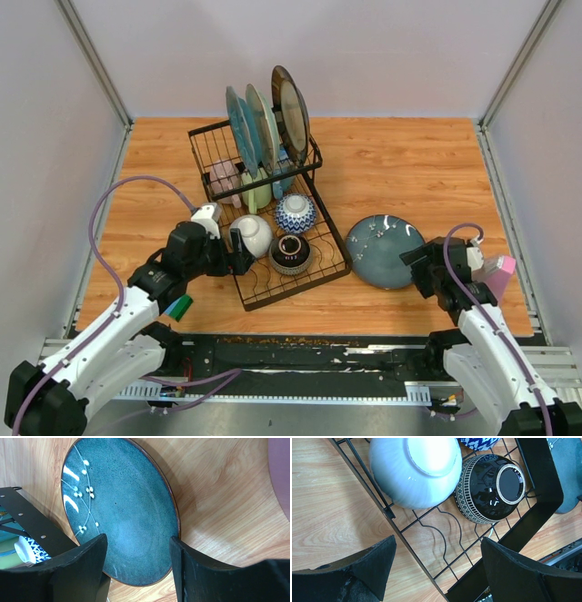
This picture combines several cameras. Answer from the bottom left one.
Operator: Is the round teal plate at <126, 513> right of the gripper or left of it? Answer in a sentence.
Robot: Relative to the end effector, the round teal plate at <126, 513> falls on the left.
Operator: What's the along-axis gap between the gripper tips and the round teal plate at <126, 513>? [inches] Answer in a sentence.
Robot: In the pointing direction, the distance still to close between the jaws and the round teal plate at <126, 513> is 2.0 in.
